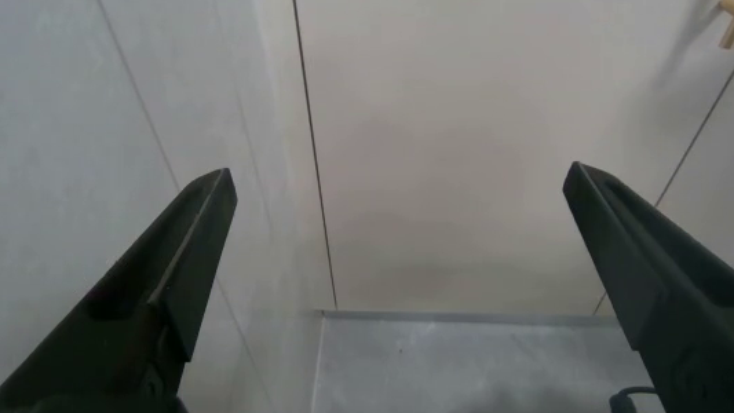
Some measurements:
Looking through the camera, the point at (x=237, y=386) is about 34.9 cm away.
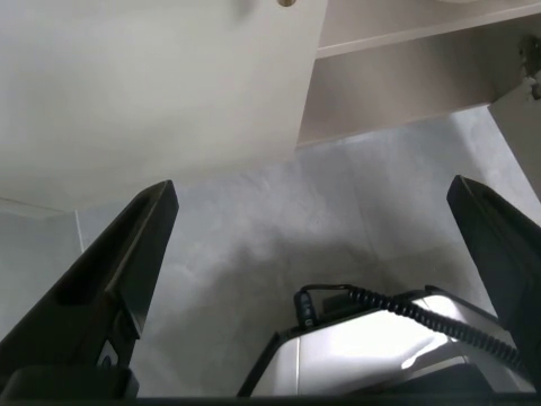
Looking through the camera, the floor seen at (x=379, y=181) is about 72.0 cm away.
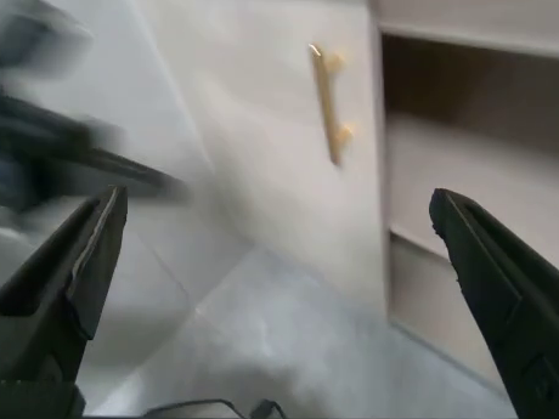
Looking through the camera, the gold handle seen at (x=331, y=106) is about 41.9 cm away.
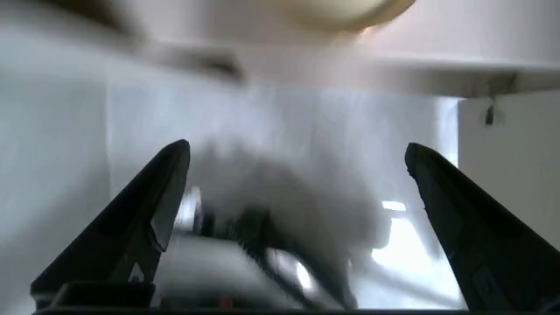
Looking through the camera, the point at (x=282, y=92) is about 64.3 cm away.
